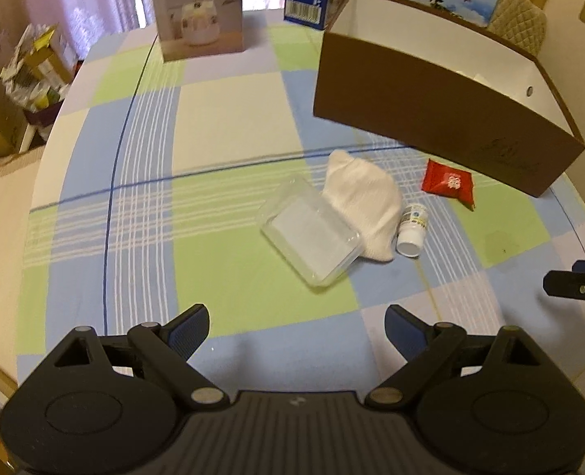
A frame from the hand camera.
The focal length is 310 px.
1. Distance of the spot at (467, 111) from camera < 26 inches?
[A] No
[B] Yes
B
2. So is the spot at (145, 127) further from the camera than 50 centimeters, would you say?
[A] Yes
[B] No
B
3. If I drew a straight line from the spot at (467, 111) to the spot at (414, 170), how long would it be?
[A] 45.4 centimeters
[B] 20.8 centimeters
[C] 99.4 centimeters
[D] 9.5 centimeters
D
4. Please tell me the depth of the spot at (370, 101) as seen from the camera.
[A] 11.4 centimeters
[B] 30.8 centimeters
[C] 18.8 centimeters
B
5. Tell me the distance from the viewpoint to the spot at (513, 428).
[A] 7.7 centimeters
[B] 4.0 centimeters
B
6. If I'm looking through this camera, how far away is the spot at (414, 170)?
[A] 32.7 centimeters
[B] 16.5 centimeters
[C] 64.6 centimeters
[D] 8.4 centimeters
A
